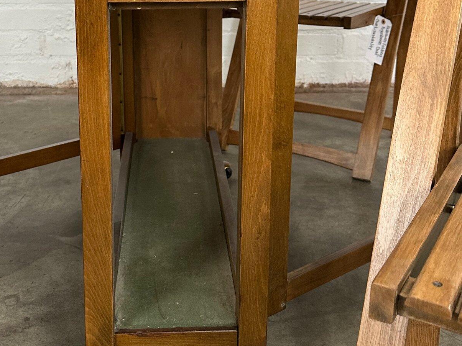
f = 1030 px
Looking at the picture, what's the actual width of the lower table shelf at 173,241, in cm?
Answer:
about 17.7 cm
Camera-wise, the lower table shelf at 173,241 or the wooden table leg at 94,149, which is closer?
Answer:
the wooden table leg
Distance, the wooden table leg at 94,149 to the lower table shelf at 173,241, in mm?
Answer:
about 421 mm
